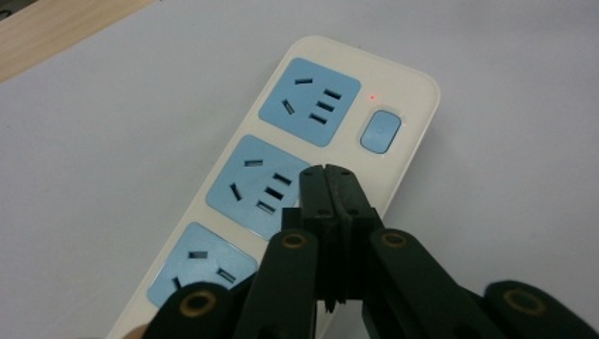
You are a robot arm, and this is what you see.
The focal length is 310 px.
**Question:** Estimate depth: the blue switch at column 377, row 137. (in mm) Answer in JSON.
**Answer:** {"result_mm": 121}

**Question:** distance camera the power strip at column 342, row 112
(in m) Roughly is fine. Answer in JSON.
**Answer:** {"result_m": 0.13}

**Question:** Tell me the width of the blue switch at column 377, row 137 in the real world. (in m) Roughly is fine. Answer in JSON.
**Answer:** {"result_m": 0.01}

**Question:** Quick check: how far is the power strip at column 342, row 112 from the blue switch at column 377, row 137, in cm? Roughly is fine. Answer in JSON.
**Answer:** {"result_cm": 2}

